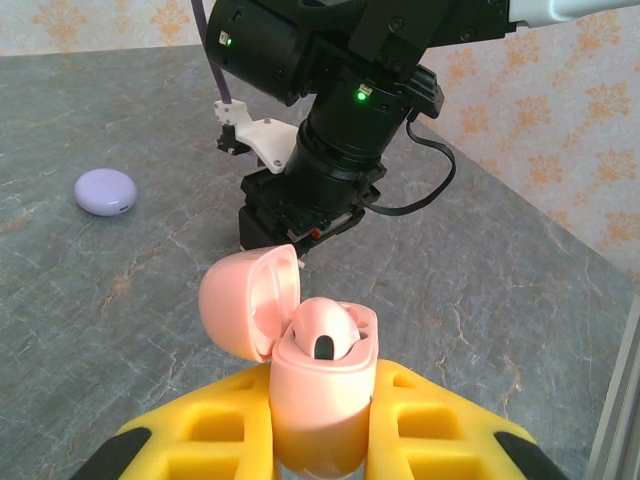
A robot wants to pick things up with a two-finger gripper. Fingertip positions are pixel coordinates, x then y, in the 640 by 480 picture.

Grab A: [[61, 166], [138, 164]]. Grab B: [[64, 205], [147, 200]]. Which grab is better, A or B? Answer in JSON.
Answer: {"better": "B", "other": "misses"}

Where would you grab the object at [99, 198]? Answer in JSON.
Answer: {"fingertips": [[61, 199], [148, 198]]}

